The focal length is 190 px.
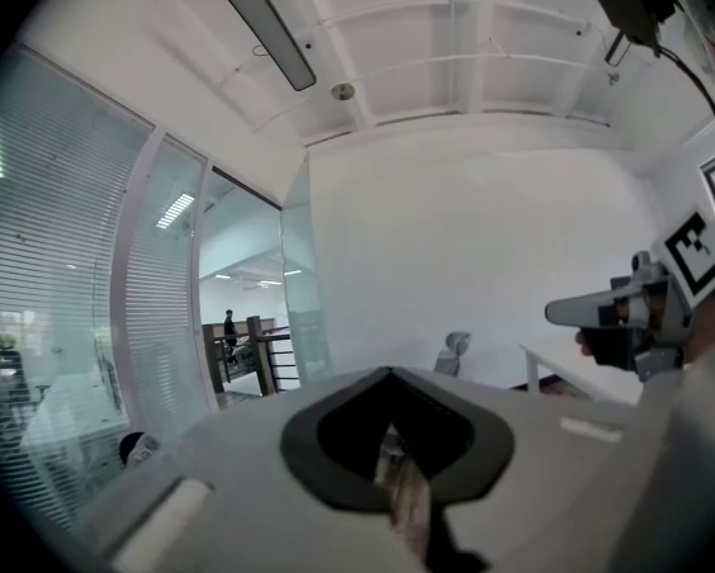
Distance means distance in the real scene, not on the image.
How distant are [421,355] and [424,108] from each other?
2916 mm

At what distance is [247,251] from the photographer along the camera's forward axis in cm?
256.8

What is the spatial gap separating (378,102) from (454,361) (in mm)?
2799

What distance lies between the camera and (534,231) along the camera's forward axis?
51.84 inches

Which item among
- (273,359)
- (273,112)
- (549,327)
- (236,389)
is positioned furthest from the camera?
(236,389)

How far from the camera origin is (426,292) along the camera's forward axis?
162.5 centimetres

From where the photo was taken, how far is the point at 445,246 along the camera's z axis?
1597 mm

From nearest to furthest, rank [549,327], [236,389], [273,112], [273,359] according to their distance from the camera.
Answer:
1. [549,327]
2. [273,112]
3. [273,359]
4. [236,389]

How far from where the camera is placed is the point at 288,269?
1.739 metres

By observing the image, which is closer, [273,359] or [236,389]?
[273,359]

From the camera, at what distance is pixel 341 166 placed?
2.033m

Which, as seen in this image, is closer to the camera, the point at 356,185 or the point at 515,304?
the point at 515,304

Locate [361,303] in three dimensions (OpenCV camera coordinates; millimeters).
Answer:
(41, 163, 1806)

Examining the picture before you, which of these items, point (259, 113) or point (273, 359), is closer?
point (259, 113)

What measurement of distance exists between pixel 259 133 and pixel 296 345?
208.0 centimetres

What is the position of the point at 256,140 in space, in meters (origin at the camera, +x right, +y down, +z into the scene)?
(-1.002, -1.370, 1.448)

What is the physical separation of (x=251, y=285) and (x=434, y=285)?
493.1cm

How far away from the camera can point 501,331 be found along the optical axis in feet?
4.546

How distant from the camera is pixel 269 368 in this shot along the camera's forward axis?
2.389 metres

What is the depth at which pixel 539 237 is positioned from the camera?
1.297 metres

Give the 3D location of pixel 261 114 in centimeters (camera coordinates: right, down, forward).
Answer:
(-103.2, -171.7, 143.8)

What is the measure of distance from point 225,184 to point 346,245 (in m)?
2.637

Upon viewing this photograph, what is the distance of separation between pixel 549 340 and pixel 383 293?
1.649 m
